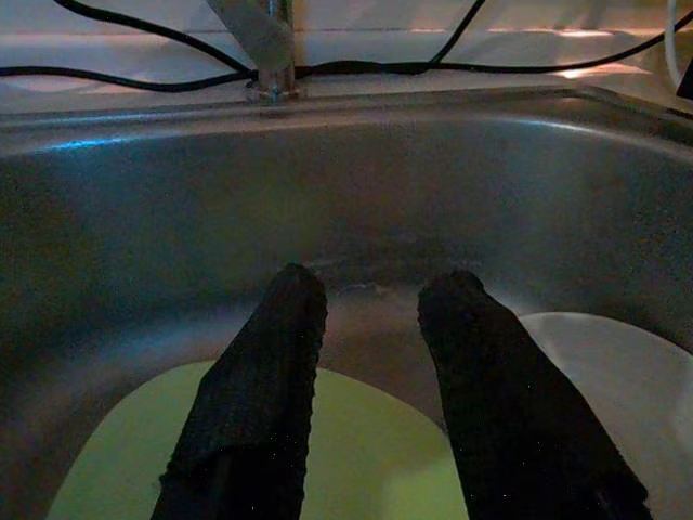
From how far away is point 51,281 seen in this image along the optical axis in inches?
10.73

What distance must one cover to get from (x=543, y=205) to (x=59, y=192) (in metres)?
0.332

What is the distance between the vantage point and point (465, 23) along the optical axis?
37.6 centimetres

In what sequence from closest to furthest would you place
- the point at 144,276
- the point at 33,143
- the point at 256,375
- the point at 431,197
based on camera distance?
the point at 256,375 < the point at 33,143 < the point at 144,276 < the point at 431,197

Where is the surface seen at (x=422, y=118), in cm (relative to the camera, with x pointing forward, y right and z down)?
(31.7, 5.8, -9.9)

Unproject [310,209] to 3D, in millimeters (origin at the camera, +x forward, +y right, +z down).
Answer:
(325, -25, -33)

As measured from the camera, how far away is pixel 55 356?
0.288 m

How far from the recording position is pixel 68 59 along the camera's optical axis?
0.308 m

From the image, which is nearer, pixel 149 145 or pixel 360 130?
pixel 149 145

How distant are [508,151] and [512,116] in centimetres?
2.5

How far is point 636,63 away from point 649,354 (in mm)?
307

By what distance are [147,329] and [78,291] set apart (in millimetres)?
56

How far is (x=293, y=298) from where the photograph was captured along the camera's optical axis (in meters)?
0.086

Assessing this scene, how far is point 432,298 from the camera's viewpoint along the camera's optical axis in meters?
0.096

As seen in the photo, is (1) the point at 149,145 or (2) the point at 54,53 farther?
(2) the point at 54,53

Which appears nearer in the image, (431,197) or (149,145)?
(149,145)

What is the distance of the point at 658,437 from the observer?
246 mm

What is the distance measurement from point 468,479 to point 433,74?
1.249ft

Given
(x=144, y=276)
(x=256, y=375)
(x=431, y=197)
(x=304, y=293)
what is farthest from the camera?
(x=431, y=197)

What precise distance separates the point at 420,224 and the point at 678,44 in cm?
26.1

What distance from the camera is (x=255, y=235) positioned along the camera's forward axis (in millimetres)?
321

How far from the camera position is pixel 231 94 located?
0.329 metres

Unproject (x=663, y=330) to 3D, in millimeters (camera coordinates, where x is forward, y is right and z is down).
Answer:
(290, 215, 52)
